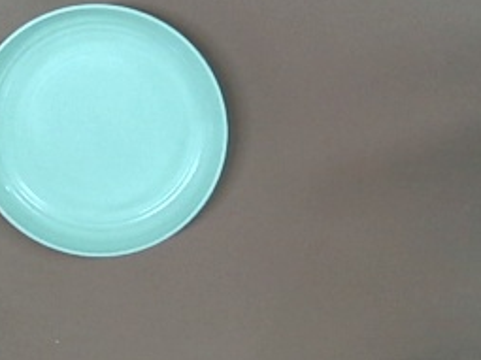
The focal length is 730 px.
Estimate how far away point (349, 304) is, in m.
0.618
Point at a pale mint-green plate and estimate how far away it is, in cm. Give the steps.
Pixel: (97, 108)
Endpoints: (98, 4), (98, 255)
Span in pixels = 255 - 4 = 251 px
True span ≈ 19.8 cm
Distance = focal length · true span / span in pixels = 730 · 19.8 / 251 = 57.6 cm
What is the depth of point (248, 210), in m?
0.600
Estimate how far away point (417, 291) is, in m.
0.617
